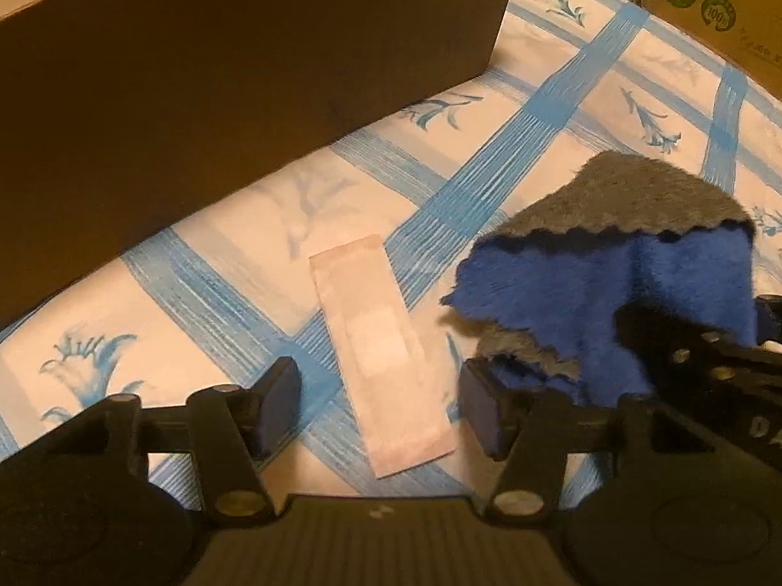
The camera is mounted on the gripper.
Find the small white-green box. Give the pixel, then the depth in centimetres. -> I can't spot any small white-green box.
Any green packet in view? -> Nope
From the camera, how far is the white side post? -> I can't see the white side post here.
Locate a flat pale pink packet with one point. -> <378, 356>
